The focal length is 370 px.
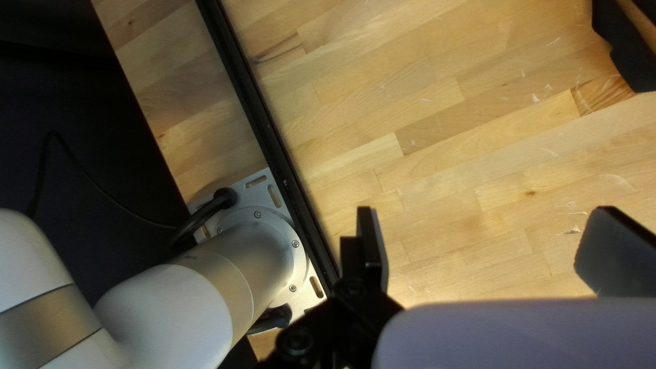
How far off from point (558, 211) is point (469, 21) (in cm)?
20.2

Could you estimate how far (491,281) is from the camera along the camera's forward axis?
1.269 ft

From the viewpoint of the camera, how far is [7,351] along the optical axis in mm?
165

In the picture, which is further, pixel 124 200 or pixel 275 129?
pixel 124 200

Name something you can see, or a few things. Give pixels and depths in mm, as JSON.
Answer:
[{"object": "backpack", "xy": [634, 58], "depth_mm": 326}]

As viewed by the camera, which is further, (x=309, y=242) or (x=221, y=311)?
(x=309, y=242)

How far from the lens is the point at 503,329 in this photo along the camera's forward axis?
74 mm

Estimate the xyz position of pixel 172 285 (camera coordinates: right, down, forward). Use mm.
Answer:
(-112, 73, 263)

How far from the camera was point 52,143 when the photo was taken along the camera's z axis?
2.247 feet

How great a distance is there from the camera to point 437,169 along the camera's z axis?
0.384 m

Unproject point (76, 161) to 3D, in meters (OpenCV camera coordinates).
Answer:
(-0.475, -0.043, 0.699)

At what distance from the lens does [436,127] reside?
37.8 cm

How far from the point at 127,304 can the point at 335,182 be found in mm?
234

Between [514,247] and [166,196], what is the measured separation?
743 mm

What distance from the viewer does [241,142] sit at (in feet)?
1.428

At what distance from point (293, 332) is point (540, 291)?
36.6cm

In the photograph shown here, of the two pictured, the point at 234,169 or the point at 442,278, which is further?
the point at 234,169

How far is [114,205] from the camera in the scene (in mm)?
748
